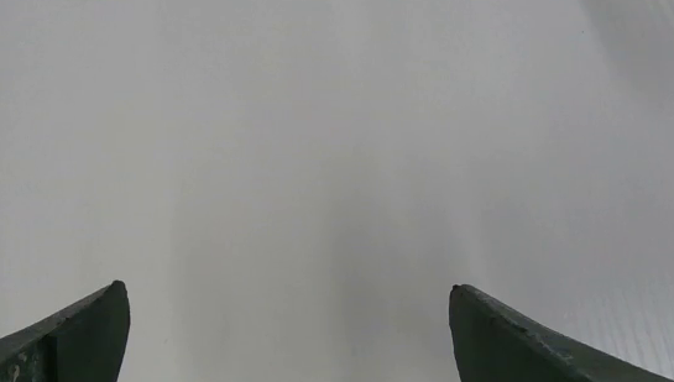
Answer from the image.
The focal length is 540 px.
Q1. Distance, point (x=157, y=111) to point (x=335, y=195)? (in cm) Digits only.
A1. 14.2

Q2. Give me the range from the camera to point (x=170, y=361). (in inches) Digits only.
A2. 11.7

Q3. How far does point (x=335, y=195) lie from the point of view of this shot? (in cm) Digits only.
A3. 30.1

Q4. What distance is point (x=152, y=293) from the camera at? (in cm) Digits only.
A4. 31.4

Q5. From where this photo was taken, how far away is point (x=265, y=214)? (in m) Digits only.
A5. 0.309

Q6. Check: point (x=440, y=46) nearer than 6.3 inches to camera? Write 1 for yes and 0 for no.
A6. 0

